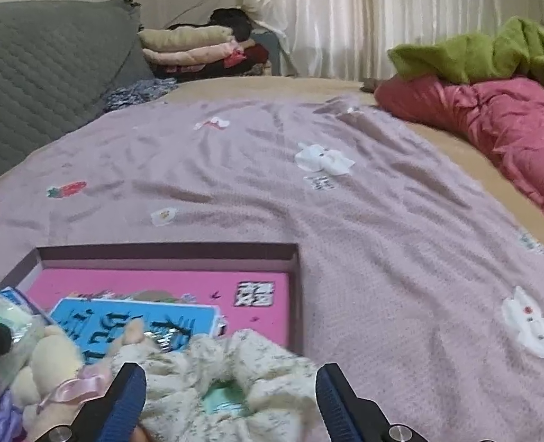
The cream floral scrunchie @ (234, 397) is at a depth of 15.1 cm.
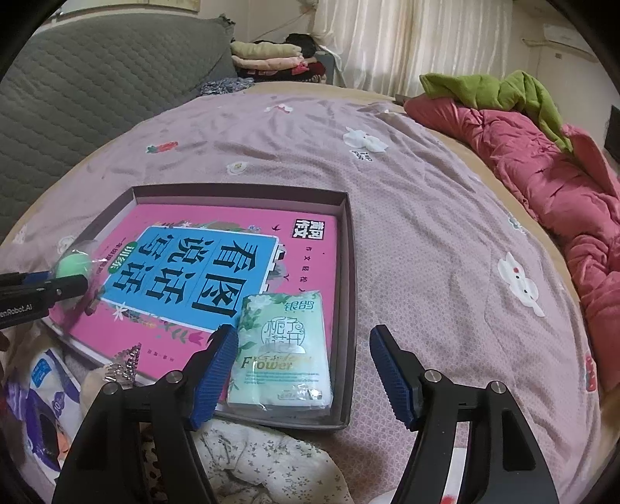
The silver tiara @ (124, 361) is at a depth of 9.2 cm.
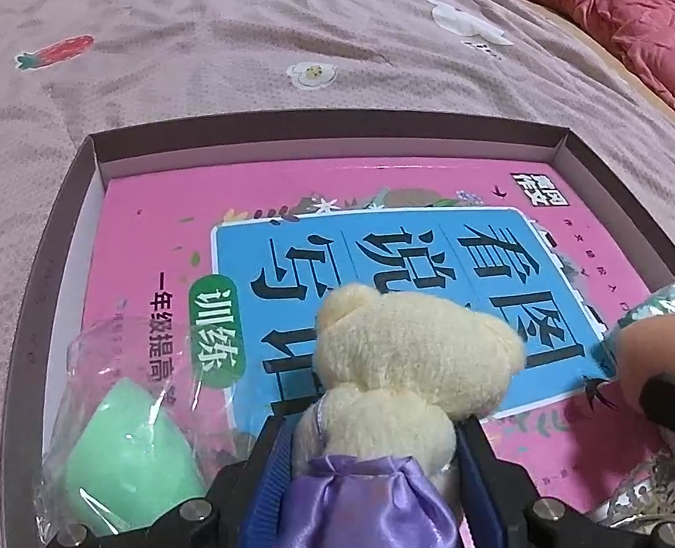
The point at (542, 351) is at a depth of 16.7 cm.
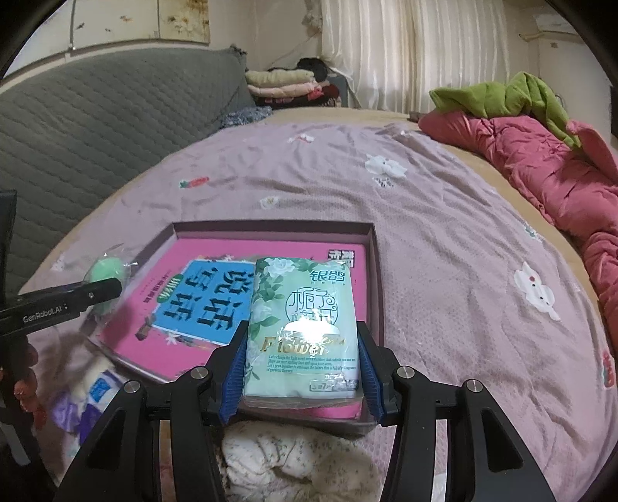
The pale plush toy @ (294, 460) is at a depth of 10.6 cm.
